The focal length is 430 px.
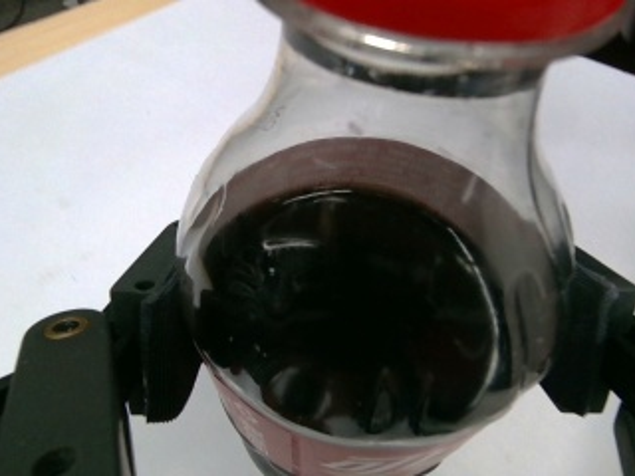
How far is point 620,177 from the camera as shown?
1.008 ft

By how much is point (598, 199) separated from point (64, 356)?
329 millimetres

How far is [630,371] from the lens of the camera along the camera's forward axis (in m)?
0.073

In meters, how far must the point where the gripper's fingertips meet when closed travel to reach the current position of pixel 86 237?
0.192

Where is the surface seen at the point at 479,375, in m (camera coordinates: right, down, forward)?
(0.027, 0.023, 0.070)

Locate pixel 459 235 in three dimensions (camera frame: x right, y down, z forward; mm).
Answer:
(23, 0, 69)

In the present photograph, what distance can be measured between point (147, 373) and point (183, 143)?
244 mm

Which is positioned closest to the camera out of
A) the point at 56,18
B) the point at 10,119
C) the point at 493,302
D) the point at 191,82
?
the point at 493,302

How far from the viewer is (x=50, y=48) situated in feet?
1.260

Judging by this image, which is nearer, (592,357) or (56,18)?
(592,357)

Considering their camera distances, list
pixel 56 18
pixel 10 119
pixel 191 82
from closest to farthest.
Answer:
pixel 10 119 → pixel 191 82 → pixel 56 18

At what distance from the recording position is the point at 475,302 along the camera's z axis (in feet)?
0.227

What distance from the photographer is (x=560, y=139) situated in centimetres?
32.7

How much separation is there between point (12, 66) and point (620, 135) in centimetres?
50.3

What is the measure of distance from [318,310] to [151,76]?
0.327 m

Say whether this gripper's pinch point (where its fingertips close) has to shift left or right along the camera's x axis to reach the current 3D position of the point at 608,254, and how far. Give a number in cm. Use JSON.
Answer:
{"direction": "right", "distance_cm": 17.0}

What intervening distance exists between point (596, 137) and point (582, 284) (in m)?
0.318

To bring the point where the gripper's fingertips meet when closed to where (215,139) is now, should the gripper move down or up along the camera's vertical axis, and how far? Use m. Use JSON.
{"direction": "up", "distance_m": 0.070}

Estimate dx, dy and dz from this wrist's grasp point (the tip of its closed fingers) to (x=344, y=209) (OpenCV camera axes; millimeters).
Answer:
(-7, -7, -43)

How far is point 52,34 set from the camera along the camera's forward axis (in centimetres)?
39.5

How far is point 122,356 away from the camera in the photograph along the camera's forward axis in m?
0.074

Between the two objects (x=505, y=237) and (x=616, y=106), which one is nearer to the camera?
(x=505, y=237)

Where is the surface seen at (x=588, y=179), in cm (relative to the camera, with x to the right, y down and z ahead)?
(19.4, -4.2, 30.4)

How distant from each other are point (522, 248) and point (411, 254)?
0.021 meters

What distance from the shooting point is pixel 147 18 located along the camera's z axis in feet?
1.274

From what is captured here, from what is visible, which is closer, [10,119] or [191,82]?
[10,119]

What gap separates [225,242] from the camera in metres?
0.075
